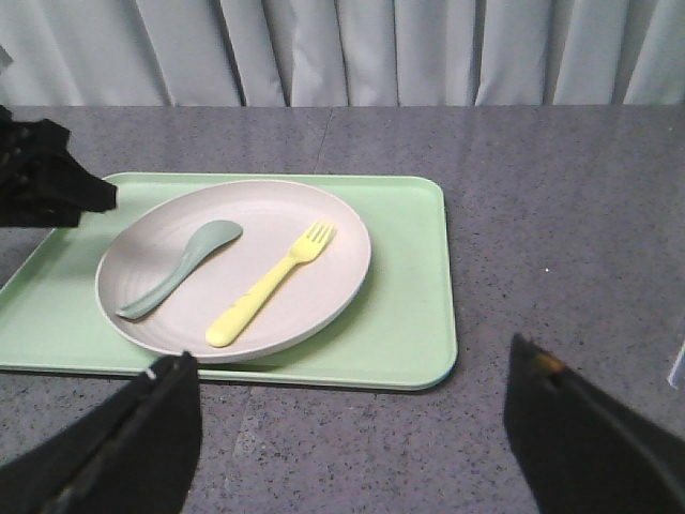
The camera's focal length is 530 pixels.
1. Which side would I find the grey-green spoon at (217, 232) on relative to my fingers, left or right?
Left.
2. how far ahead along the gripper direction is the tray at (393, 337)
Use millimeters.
Looks like 252 millimeters.
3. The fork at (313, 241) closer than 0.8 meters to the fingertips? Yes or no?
Yes
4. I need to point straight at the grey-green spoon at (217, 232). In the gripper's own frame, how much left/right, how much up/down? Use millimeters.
Shift 118 millimeters to the left and 90 millimeters down.
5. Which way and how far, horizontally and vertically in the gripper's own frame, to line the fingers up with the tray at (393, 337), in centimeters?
The in-plane displacement from the gripper axis to the tray at (393, 337) amounts to 3.6 centimeters to the right and 13.5 centimeters down.
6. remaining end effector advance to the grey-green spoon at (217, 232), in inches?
Roughly 14.3 inches ahead of the tips.
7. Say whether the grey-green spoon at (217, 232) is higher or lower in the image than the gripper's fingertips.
In the image, the grey-green spoon at (217, 232) appears higher than the gripper's fingertips.
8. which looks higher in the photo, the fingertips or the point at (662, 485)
The fingertips are higher in the photo.
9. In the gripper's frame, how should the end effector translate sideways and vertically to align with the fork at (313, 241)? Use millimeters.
To center the fork at (313, 241) on the tool axis, the gripper moves 30 millimeters to the left and 98 millimeters down.
